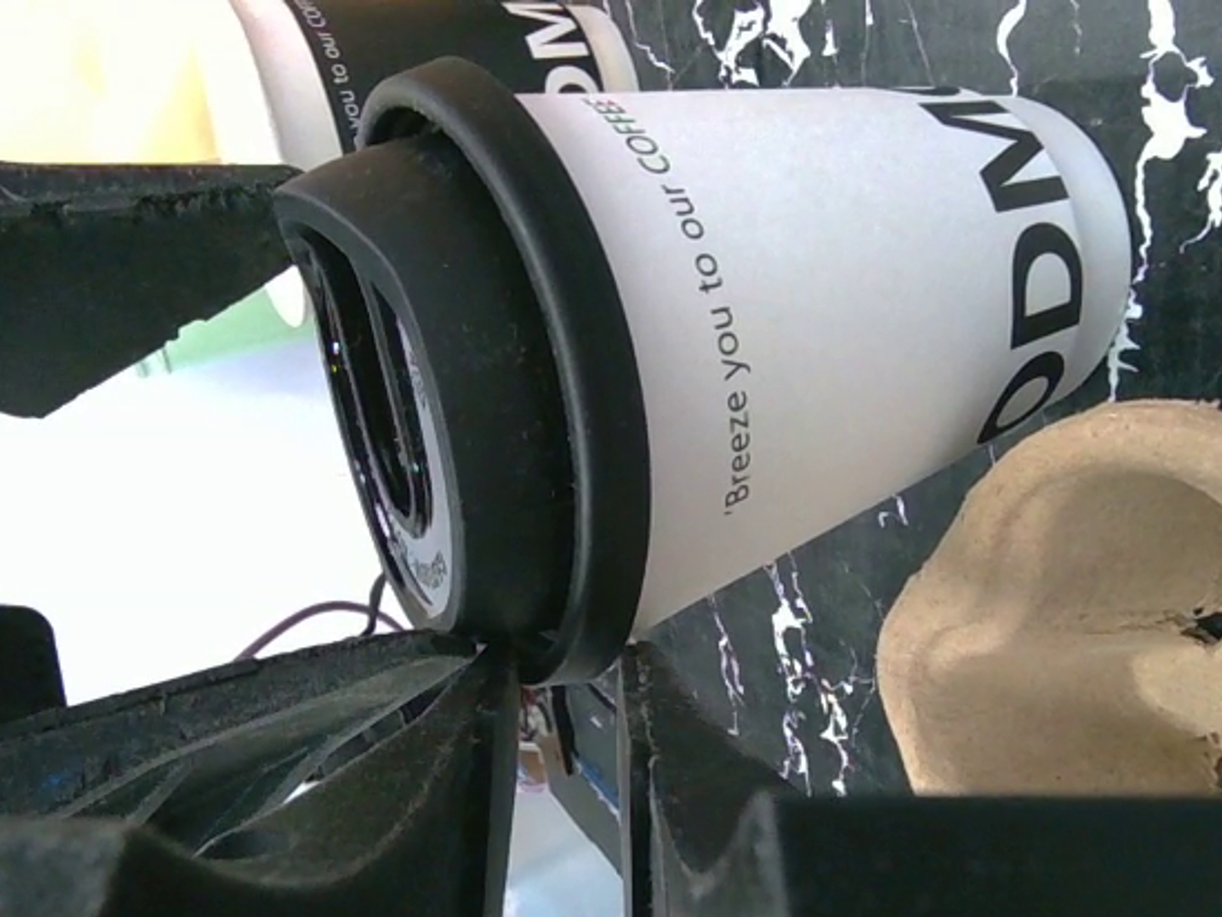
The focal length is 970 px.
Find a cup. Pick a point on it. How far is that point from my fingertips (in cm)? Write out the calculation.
Where the fingertips would meet: pixel (567, 658), depth ~ 14.9 cm
Cup: pixel (697, 306), depth ~ 11.6 cm
Ahead = object depth - fingertip depth = 11.6 - 14.9 = -3.3 cm
Right of the fingertips ~ 1.7 cm
Down from the fingertips ~ -4.6 cm
Total distance = sqrt(ahead**2 + right**2 + down**2) = sqrt((-3.3)**2 + 1.7**2 + (-4.6)**2) = 5.9 cm
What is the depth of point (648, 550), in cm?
12.0
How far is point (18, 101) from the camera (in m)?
0.31
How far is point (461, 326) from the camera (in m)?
0.11
